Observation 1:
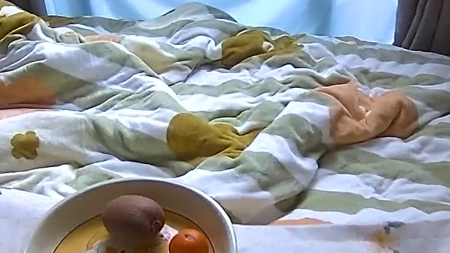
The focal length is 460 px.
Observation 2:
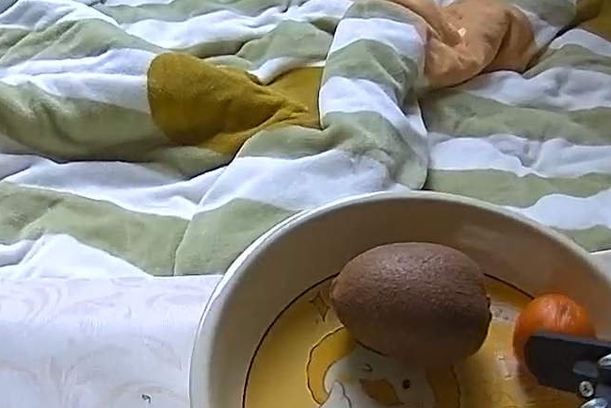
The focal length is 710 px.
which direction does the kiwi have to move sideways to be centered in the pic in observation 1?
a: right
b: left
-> a
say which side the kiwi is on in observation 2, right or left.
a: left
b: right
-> b
